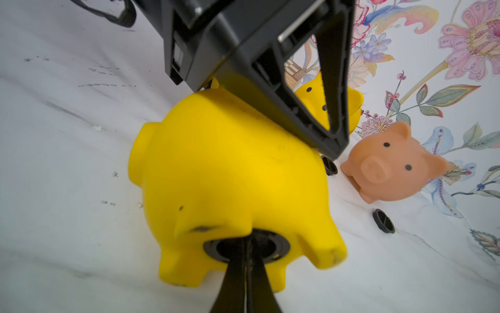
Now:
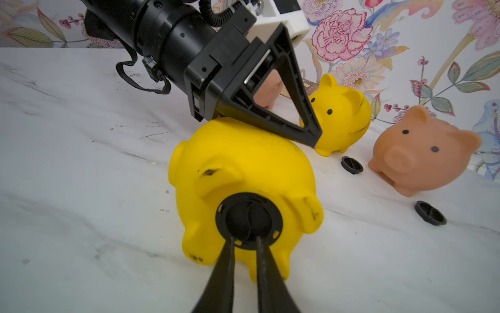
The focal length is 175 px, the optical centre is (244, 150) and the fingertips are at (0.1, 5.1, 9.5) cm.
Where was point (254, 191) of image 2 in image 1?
[262, 228]
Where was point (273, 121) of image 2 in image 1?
[300, 116]
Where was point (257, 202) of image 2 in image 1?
[262, 234]
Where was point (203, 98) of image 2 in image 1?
[193, 49]
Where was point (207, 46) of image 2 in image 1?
out of view
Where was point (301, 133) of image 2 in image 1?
[326, 140]
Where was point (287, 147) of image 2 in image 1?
[309, 160]
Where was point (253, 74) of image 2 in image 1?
[295, 29]
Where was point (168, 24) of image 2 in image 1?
out of view
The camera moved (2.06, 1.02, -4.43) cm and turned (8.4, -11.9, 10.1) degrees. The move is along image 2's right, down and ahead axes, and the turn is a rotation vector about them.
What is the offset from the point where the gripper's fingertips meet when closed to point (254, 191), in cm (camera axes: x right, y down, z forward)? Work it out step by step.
Match in image 1: (262, 228)
Lens distortion: small
Without the rotation = (262, 228) rotated by (-8.4, 11.9, -10.1) degrees = (321, 258)
Parallax in x = 321 − 254 = 67 px
Pixels from centre = 321 − 244 = 77 px
Depth = (focal length × move right − pixels from centre × move ahead) ÷ parallax = (175 × 2.06 − 77 × (-4.43)) ÷ 67 = (360.5 − (-341.11)) ÷ 67 = 701.61 ÷ 67 = 10.5 cm
Right of the camera ≈ 0.6 cm
Down from the camera ≈ 2.3 cm
Offset = (right, down, depth) − fingertips = (0.6, 2.3, 10.5) − (0.1, 5.1, 9.5) = (0.5, -2.8, 1.0) cm
Would the fingertips close on that exact spot? no
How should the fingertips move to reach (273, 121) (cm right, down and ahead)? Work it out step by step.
Match in image 1: (300, 116)
Lens distortion: small
Without the rotation = (300, 116) rotated by (-8.4, 11.9, -10.1) degrees = (336, 127)
Parallax in x = 336 − 273 = 63 px
Pixels from centre = 336 − 244 = 92 px
Depth = (focal length × move right − pixels from centre × move ahead) ÷ parallax = (175 × 2.06 − 92 × (-4.43)) ÷ 63 = (360.5 − (-407.56)) ÷ 63 = 768.06 ÷ 63 = 12.2 cm
Right of the camera = (x − centre x) × depth ÷ focal length = (273 − 244) × 12.2 ÷ 175 = 2.0 cm
Down from the camera = (y − centre y) × depth ÷ focal length = (121 − 150) × 12.2 ÷ 175 = -2.0 cm
Offset = (right, down, depth) − fingertips = (2.0, -2.0, 12.2) − (0.1, 5.1, 9.5) = (1.9, -7.1, 2.7) cm
Would the fingertips close on that exact spot? no
